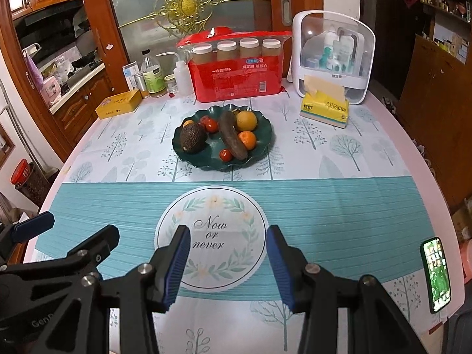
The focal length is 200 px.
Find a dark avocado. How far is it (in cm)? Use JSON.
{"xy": [193, 136], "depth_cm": 42.9}
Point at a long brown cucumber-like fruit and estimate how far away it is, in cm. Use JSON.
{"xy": [233, 136], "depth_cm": 40.8}
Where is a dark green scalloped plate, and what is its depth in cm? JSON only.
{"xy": [193, 160], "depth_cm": 43.5}
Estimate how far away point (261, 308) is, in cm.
24.8
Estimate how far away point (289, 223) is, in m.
0.332
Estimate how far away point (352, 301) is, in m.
0.063
